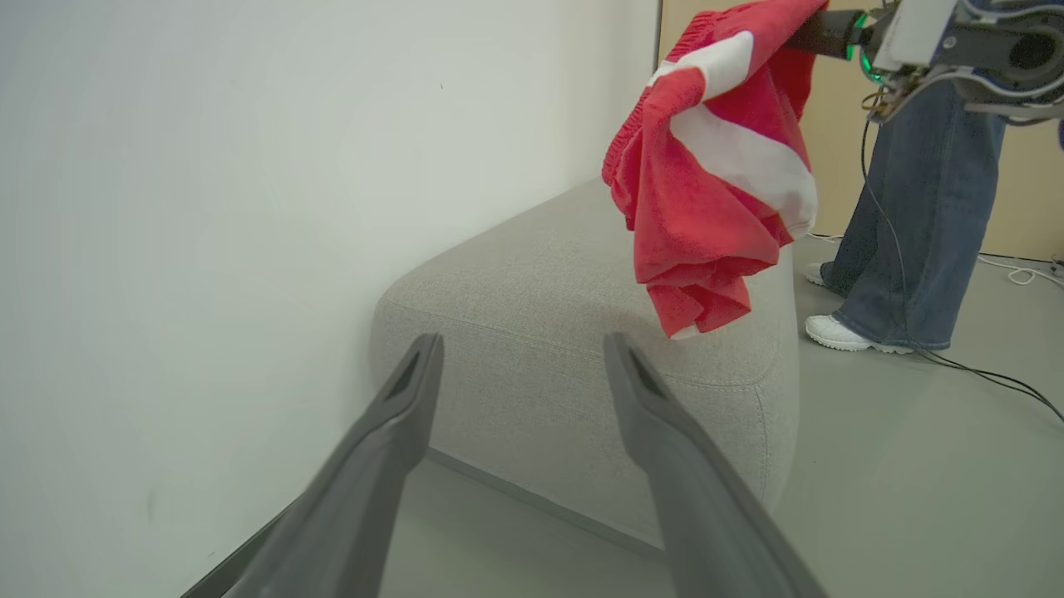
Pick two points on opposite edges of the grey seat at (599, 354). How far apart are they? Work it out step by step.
Actual size ~ 50.8 cm
Edge pixels: (396, 284), (796, 423)
Size in pixels = sqrt((796 - 396)**2 + (423 - 284)**2) = 423 px
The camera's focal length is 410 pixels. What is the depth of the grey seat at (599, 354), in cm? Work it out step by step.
Depth = focal length * actual size / size in pixels = 410 * 50.8 / 423 = 49.2 cm
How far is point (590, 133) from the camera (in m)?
1.210
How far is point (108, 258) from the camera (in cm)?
35.2
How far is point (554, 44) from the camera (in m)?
0.921
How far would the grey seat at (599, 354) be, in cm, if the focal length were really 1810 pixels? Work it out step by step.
Depth = focal length * actual size / size in pixels = 1810 * 50.8 / 423 = 217.4 cm
